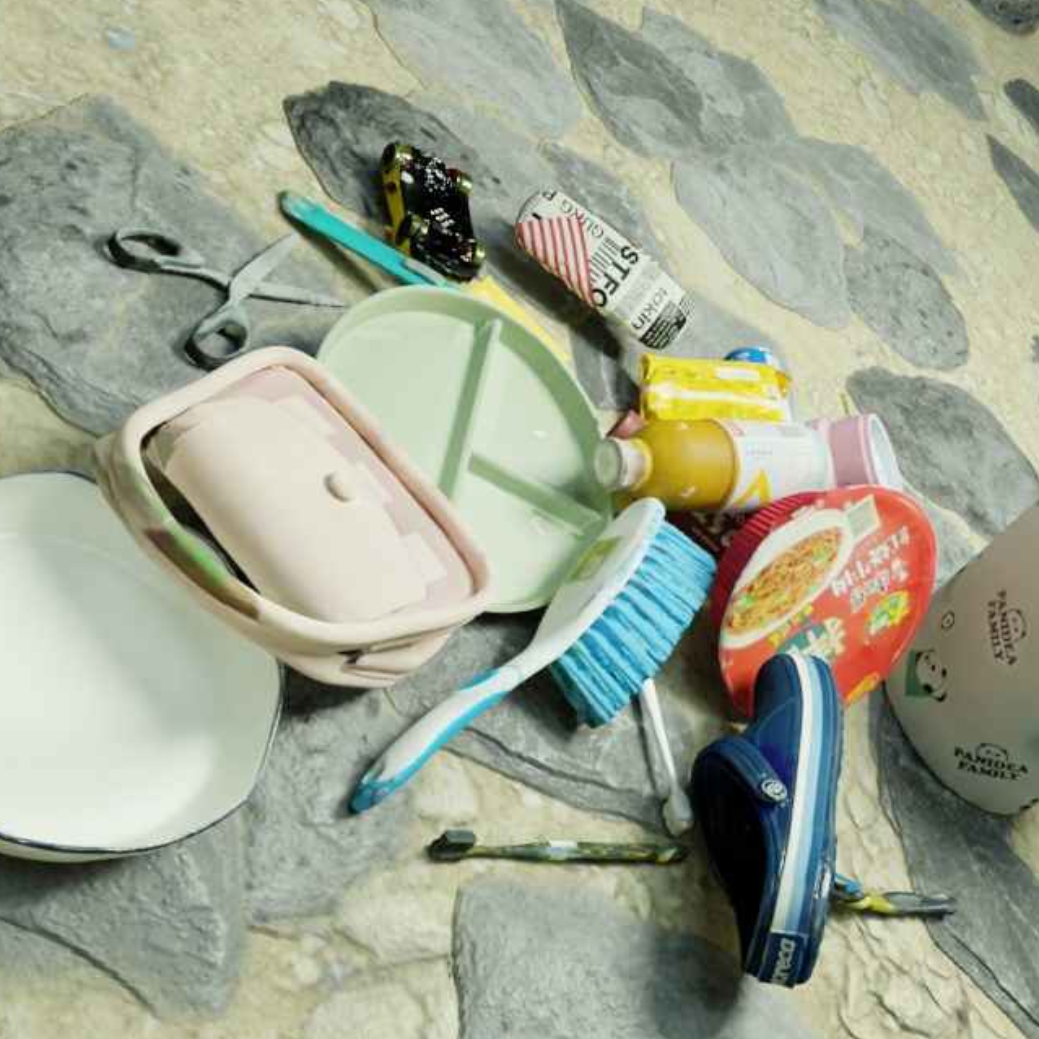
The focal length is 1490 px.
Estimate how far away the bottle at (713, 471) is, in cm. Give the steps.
Opposite edges: (594, 465), (833, 465)
True size across the view: about 16.9 cm
Apparent size = 833 - 594 = 239 px
Distance = focal length * true size / apparent size = 1490 * 16.9 / 239 = 105.4 cm
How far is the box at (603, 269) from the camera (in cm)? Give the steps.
Opposite edges: (521, 207), (684, 326)
True size across the view: about 16.6 cm
Apparent size = sqrt((684 - 521)^2 + (326 - 207)^2) = 202 px
Distance = focal length * true size / apparent size = 1490 * 16.6 / 202 = 122.4 cm
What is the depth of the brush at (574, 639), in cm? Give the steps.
Opposite edges: (662, 504), (358, 812)
True size across the view: about 26.3 cm
Apparent size = sqrt((662 - 358)^2 + (812 - 504)^2) = 433 px
Distance = focal length * true size / apparent size = 1490 * 26.3 / 433 = 90.5 cm
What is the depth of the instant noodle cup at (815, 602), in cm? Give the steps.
Opposite edges: (843, 487), (844, 705)
True size across the view: about 15.6 cm
Apparent size = sqrt((844 - 843)^2 + (705 - 487)^2) = 218 px
Distance = focal length * true size / apparent size = 1490 * 15.6 / 218 = 106.6 cm
